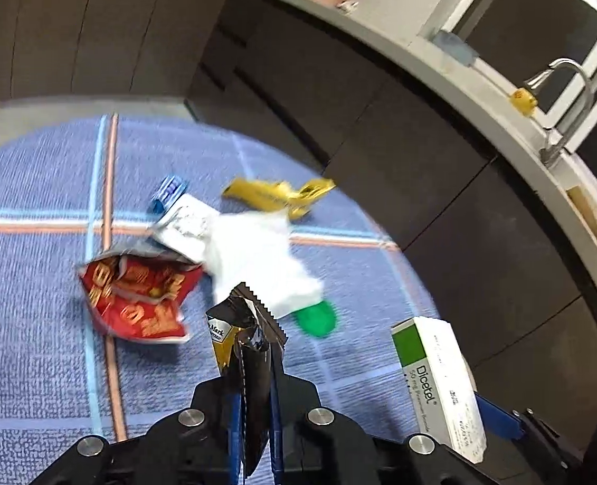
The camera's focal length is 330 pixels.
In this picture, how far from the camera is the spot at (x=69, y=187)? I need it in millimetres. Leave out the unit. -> 226
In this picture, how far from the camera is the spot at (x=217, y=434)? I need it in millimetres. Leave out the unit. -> 67
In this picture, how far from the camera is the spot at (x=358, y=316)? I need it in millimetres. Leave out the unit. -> 296
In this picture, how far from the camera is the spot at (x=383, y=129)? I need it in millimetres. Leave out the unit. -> 777
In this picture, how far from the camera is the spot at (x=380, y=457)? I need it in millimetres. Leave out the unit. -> 63
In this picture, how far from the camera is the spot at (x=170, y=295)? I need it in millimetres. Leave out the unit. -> 201
